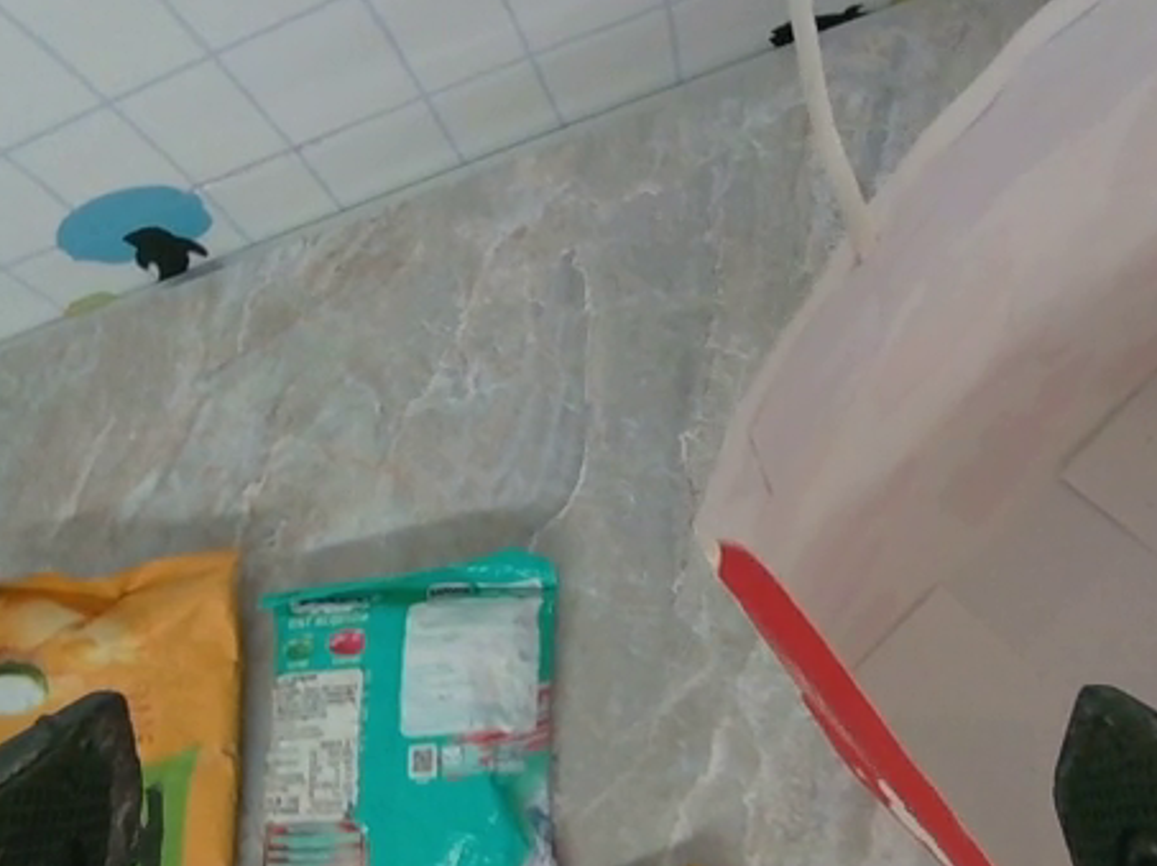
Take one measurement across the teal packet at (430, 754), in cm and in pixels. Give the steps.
Real size ≈ 12.0 cm
Edges: (269, 760), (550, 751)
Size in the image = √((550 − 269)² + (760 − 751)²) = 281 px
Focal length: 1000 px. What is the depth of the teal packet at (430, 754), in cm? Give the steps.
Depth = focal length × real size / size in the image = 1000 × 12.0 / 281 = 42.7 cm
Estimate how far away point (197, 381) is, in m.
0.546
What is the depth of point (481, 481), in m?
0.471
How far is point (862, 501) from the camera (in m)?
0.286
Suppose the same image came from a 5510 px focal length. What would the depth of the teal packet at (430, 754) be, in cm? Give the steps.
Depth = focal length × real size / size in the image = 5510 × 12.0 / 281 = 235.3 cm
